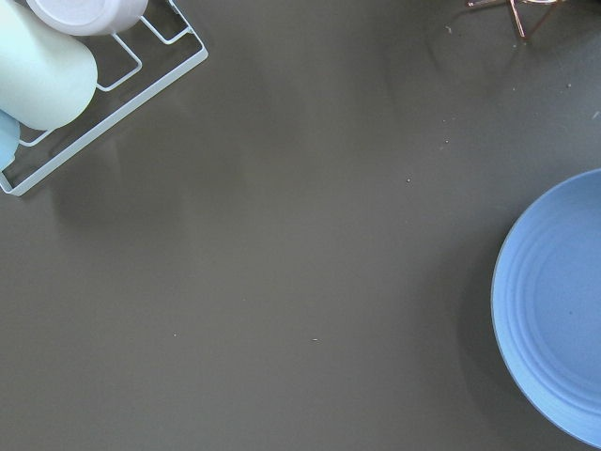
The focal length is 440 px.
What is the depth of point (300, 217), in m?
0.391
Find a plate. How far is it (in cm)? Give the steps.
Pixel: (555, 311)
Edges: (545, 193), (545, 416)
Size in the image = 416 - 193 = 223 px
Real size: about 17.6 cm
Depth = focal length * real size / size in the image = 440 * 17.6 / 223 = 34.7 cm
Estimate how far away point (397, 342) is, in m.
0.374
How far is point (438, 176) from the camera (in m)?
0.387
